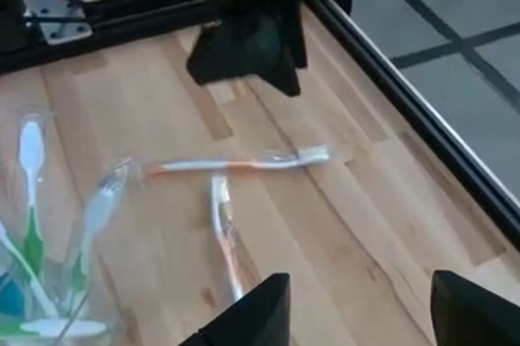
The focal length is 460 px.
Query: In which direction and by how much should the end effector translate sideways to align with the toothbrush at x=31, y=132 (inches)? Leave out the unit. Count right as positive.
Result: -7.5
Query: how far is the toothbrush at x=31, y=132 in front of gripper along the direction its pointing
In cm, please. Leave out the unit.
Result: 18.6
